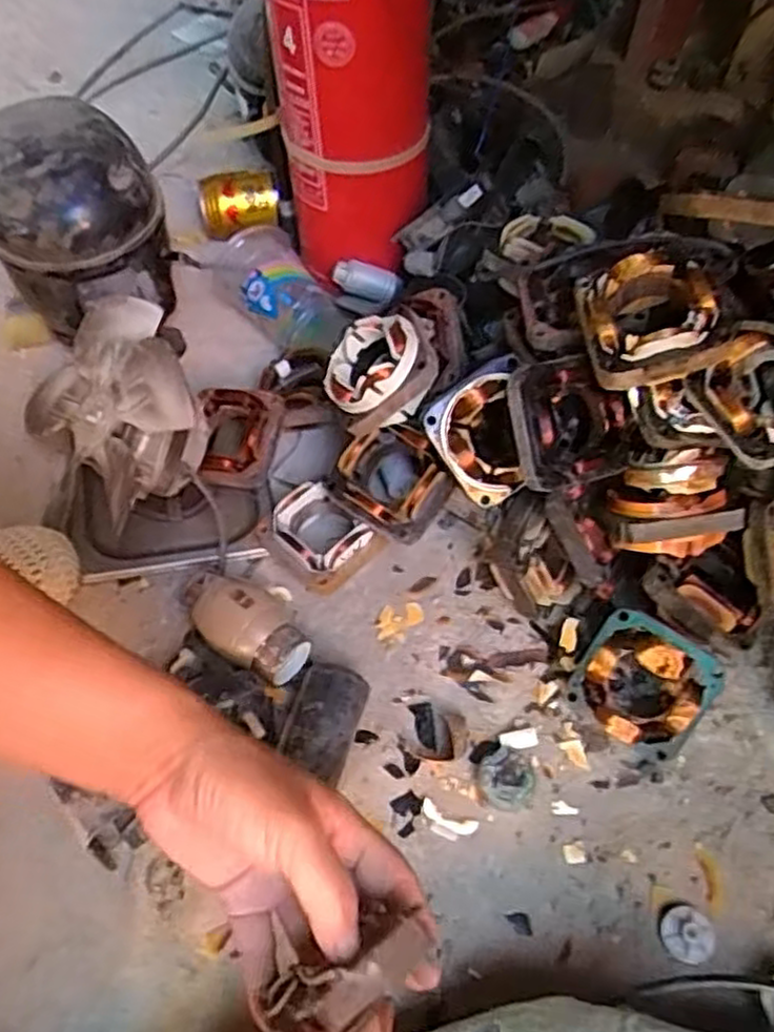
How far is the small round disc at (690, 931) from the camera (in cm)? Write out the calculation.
Edge pixels: (686, 903), (686, 965)
True size ≈ 3.7 cm
Apparent size = 965 − 903 = 62 px
Focal length ≈ 760 px
Depth = focal length × true size ÷ apparent size = 760 × 3.7 ÷ 62 = 45.4 cm
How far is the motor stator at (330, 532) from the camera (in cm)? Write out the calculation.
Edge pixels: (278, 501), (356, 572)
True size ≈ 8.2 cm
Apparent size = √((356 − 278)² + (572 − 501)²) = 105 px
Depth = focal length × true size ÷ apparent size = 760 × 8.2 ÷ 105 = 59.4 cm
